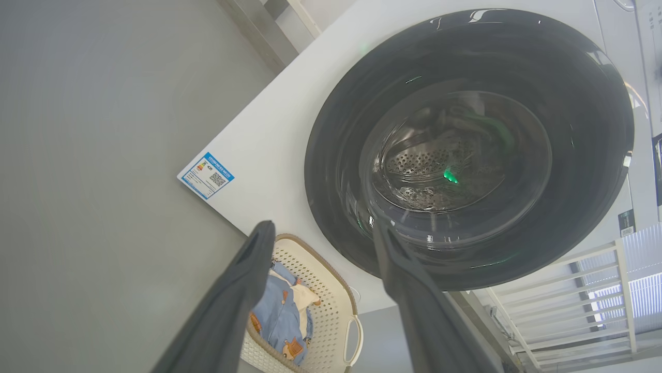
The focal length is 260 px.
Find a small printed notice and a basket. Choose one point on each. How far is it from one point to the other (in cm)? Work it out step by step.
Small printed notice: at (208, 176), depth ≈ 51.3 cm
Basket: at (334, 315), depth ≈ 60.8 cm
Gap in the image plane ≈ 41.0 cm
Depth gap = 60.8 - 51.3 = 9.5 cm
Total distance = √(gap in the image plane² + depth gap²) = √(41.0² + 9.5²) = 42.1 cm
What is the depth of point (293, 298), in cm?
57.4
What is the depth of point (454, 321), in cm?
6.8
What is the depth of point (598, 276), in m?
1.418
